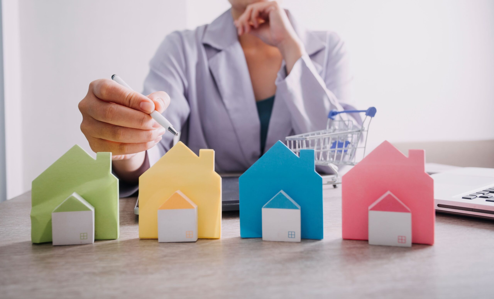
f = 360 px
How far is the yellow house model at pixel 185,182 located from the green house model at pixel 80,183?
about 12.9 cm
Along the viewing direction, how far away is the green house model at pixel 80,183?
about 44.1 cm
What depth would a depth sensor at the camera report for the pink house model at pixel 393,181?
about 41.9 cm
What's the depth to the blue house model at pixel 285,180?
about 43.3 cm
Work out how far the point at 483,214 is from the camera's viewpoint.
about 48.1 cm
